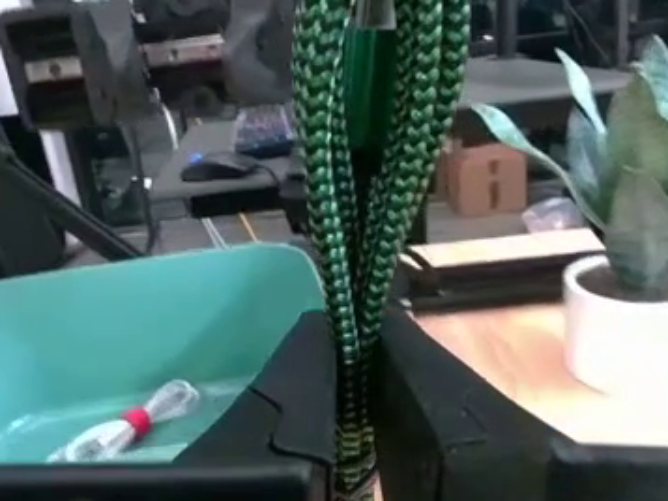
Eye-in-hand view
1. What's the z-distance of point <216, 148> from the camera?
1.058 m
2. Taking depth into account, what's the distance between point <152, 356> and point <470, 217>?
2.860 m
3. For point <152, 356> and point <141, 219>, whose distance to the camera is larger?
Point <141, 219>
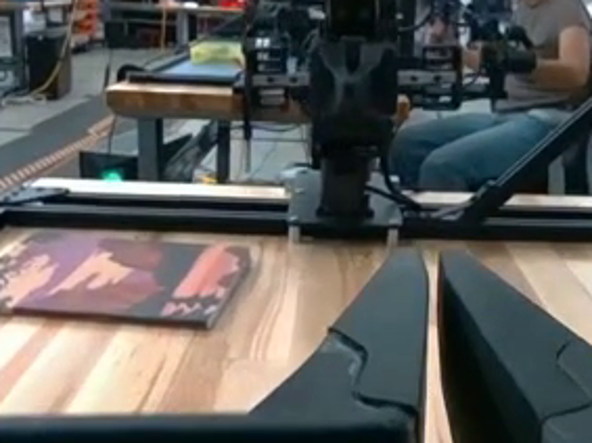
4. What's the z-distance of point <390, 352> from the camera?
0.071 m
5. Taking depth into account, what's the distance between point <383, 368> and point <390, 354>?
0.003 m
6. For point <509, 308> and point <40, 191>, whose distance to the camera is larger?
Point <40, 191>
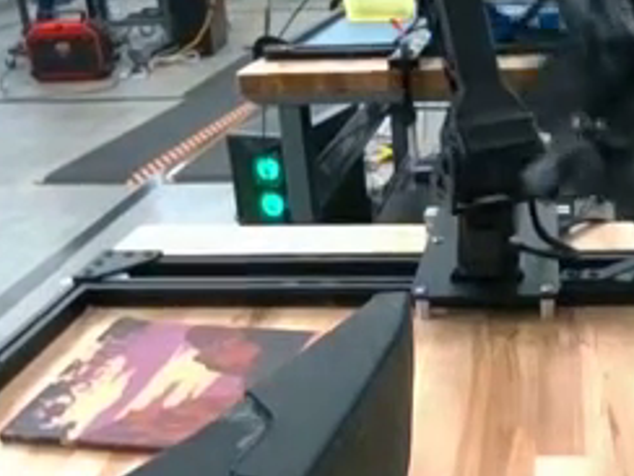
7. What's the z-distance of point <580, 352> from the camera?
0.634 m
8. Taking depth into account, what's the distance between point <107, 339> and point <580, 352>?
0.386 m
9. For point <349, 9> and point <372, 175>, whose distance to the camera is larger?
Point <372, 175>
